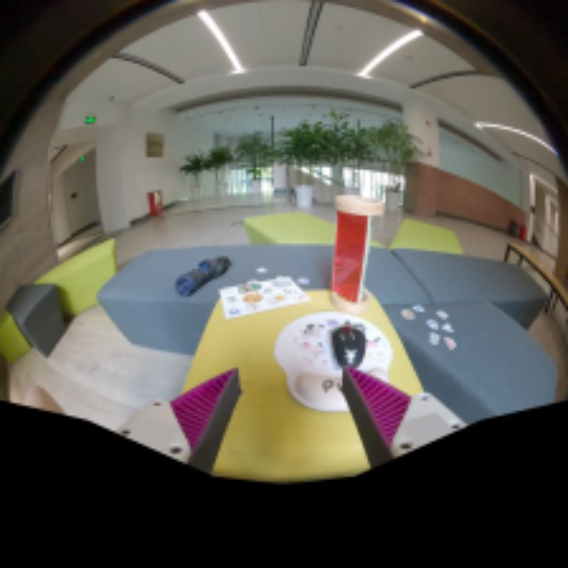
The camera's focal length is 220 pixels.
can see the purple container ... no
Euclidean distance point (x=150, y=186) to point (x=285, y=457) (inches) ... 234.5
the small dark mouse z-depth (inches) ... 14.5
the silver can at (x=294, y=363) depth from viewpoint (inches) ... no silver can visible
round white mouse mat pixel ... (x=325, y=358)
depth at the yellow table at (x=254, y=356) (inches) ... 15.6
